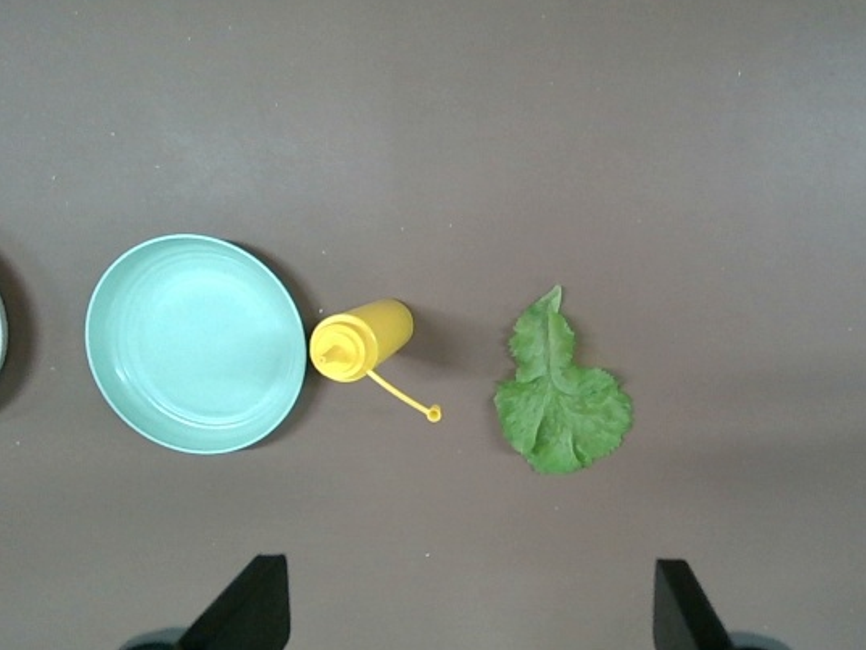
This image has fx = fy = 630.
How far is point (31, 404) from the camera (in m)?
0.589
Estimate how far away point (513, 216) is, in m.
0.546
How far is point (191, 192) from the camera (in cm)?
55.0
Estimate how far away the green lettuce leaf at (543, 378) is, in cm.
58.4
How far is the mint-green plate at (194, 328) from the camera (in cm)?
54.2
